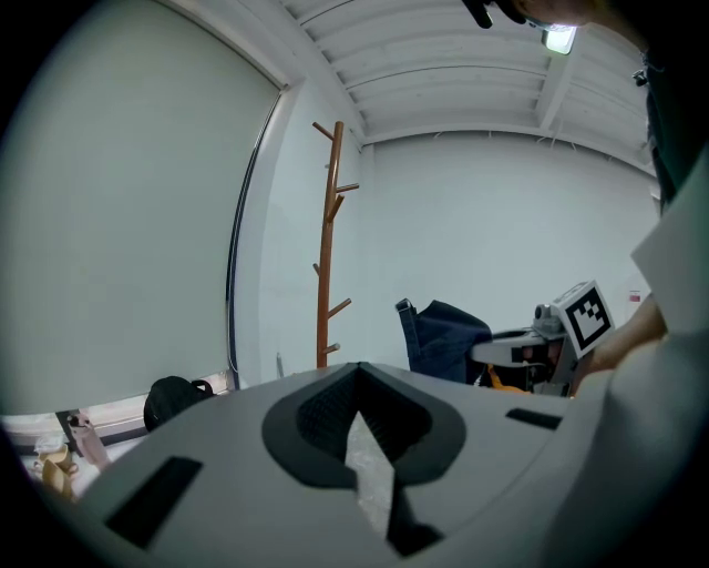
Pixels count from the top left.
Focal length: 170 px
Operator: Camera-to-rack at (327,244) range? [millimetres] Answer in a sentence.
Robot: The depth is 444 millimeters.
Operator: Is the cap at (450,340) set back farther from the camera than point (410,153)?
Robot: no
Operator: please estimate depth for point (425,391)
[millimetres] Answer in a sentence.
Robot: It's 69 millimeters away.
